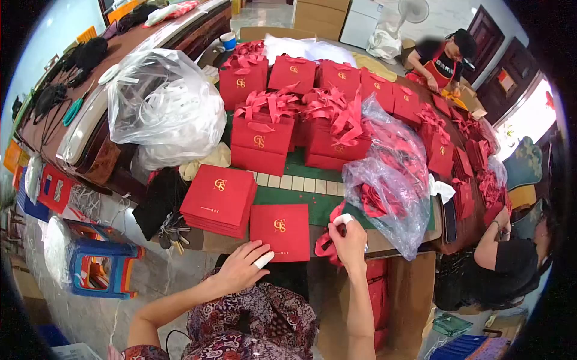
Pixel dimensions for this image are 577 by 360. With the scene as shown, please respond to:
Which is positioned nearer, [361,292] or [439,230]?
[361,292]

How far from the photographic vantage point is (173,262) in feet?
2.514

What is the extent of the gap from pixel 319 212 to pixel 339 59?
25.19 inches

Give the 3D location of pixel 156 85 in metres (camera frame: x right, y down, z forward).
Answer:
(-0.349, -0.262, 0.384)

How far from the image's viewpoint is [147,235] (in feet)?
1.303

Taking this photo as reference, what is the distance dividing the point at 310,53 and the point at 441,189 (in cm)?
73.2

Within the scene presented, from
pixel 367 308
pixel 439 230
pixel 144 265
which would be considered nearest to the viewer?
pixel 367 308

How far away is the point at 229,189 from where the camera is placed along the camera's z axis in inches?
16.15

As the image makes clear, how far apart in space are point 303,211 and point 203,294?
30.7cm

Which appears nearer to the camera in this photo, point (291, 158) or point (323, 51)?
point (291, 158)

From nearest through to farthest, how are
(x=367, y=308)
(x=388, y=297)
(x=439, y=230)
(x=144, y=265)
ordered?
(x=367, y=308) → (x=439, y=230) → (x=388, y=297) → (x=144, y=265)

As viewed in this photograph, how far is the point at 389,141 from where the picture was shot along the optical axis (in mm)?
459

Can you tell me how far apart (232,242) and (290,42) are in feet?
2.622

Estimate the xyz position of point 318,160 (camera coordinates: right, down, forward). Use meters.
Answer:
(0.095, -0.047, 0.458)

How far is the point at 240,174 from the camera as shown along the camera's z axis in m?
0.437

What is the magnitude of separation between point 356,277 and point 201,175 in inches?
16.62

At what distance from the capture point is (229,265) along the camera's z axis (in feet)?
1.154

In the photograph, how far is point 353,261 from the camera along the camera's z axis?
0.334m

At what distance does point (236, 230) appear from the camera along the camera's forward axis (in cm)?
37.3

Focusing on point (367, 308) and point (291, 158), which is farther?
point (291, 158)

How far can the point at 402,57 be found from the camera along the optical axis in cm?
182.1

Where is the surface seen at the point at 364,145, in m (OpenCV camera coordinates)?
(0.208, -0.082, 0.419)

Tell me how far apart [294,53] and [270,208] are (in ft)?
2.035
